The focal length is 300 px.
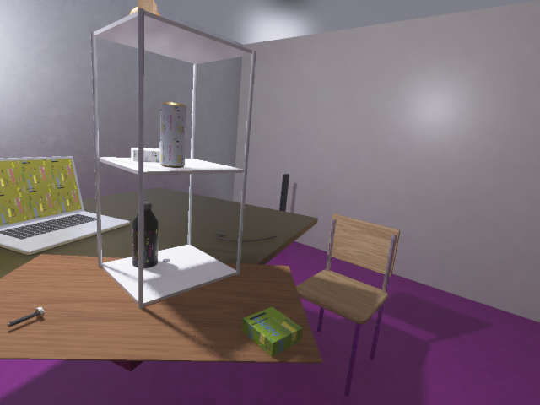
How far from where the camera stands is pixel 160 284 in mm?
695

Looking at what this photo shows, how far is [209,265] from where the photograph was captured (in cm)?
81.9

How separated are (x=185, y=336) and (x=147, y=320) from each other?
0.090m

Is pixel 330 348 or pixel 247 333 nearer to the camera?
pixel 247 333

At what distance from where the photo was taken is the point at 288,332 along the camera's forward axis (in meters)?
0.533

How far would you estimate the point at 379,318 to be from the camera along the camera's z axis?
6.027ft

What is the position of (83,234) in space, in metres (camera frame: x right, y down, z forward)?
(-0.584, 0.101, 0.945)

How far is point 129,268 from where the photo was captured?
2.486ft

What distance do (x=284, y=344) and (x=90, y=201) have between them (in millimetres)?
1242

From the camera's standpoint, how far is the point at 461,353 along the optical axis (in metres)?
2.037

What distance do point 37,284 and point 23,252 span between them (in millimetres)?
209

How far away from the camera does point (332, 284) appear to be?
1839mm

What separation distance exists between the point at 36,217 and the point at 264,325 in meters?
0.937

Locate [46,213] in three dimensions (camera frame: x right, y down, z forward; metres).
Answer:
(-0.784, 0.037, 1.062)

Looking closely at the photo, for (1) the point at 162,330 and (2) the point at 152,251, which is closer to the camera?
(1) the point at 162,330

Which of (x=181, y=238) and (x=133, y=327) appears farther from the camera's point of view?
(x=181, y=238)

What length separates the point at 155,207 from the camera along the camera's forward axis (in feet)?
4.579
